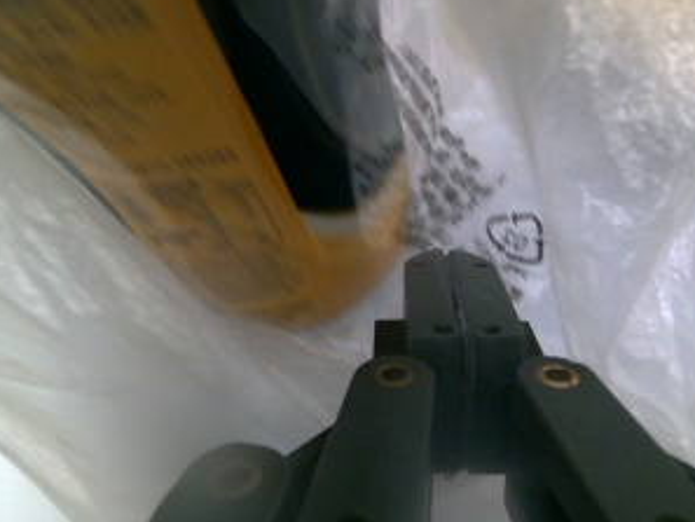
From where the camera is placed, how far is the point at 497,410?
76mm

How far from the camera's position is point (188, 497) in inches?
2.11

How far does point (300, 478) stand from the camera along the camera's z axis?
5.9 centimetres

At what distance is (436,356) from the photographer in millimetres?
77

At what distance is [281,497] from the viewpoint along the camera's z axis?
0.177ft

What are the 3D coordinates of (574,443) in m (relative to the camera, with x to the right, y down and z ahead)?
(0.026, 0.021, 0.056)

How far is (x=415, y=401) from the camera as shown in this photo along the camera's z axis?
6.4 cm

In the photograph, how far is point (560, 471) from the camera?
0.06m

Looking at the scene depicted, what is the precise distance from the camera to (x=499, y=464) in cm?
7.7

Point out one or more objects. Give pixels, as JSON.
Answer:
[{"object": "bottle", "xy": [200, 158]}]
